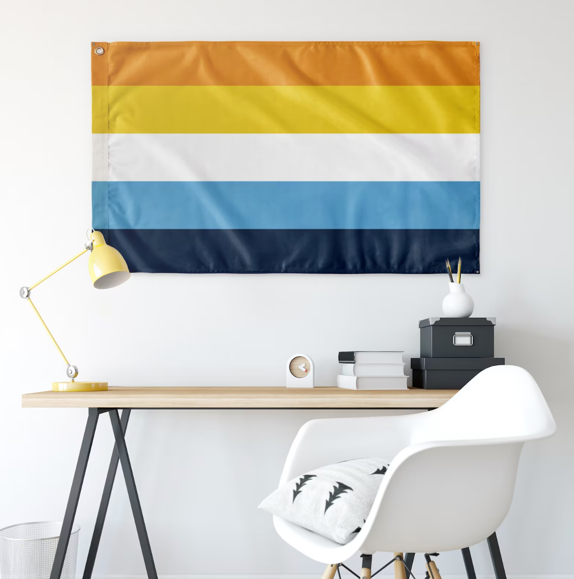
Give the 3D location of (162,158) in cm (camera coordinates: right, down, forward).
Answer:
(-47, -49, 198)

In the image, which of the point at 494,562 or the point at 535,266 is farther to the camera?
the point at 535,266

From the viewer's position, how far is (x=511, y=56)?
202 centimetres

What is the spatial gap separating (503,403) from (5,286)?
69.4 inches

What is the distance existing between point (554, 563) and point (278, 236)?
1571mm

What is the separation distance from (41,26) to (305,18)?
1012 mm

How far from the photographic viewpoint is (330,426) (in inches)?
56.2

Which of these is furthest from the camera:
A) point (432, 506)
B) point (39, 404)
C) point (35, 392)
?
point (35, 392)

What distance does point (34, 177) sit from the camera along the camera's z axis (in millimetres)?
2006

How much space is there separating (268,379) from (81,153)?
111 cm

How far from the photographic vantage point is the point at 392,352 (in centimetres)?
173

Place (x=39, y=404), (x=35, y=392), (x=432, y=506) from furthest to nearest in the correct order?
(x=35, y=392) → (x=39, y=404) → (x=432, y=506)

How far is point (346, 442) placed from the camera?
1.43 m

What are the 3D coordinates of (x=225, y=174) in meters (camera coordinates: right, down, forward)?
(-0.23, -0.43, 1.98)

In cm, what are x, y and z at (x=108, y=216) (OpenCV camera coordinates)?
(-67, -27, 198)

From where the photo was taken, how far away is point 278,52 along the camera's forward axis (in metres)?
1.99

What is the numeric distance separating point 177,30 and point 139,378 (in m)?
1.33

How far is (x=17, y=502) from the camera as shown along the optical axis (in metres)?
1.95

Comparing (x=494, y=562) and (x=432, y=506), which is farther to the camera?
(x=494, y=562)

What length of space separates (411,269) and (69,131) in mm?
1398

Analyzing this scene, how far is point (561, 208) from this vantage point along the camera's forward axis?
200cm

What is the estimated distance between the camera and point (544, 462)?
1950 millimetres
